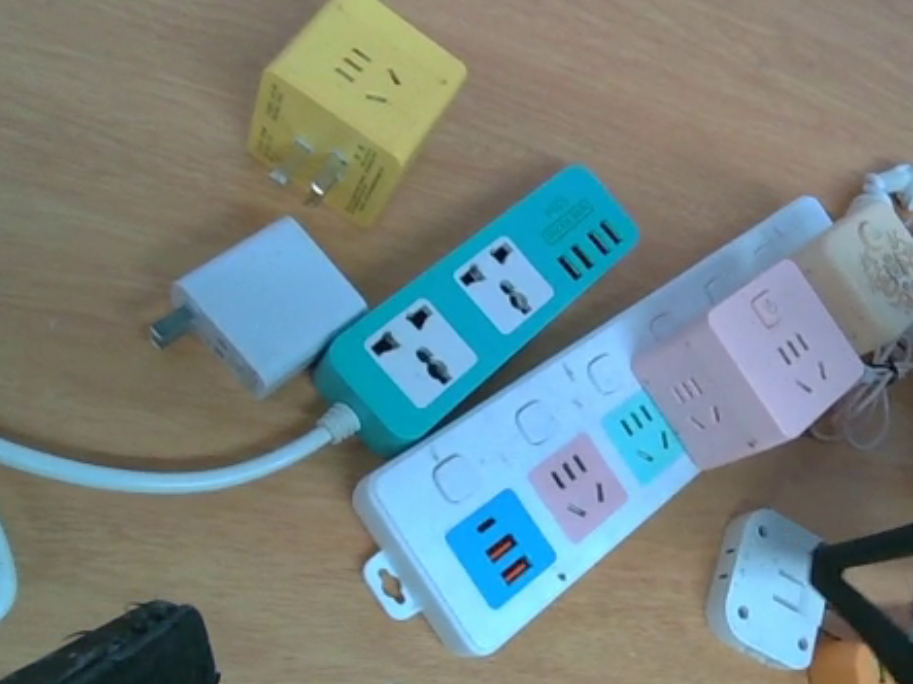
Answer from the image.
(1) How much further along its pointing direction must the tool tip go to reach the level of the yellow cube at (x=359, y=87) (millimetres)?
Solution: 244 millimetres
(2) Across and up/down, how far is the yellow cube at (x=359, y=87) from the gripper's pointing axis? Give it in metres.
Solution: left 0.082 metres, up 0.034 metres
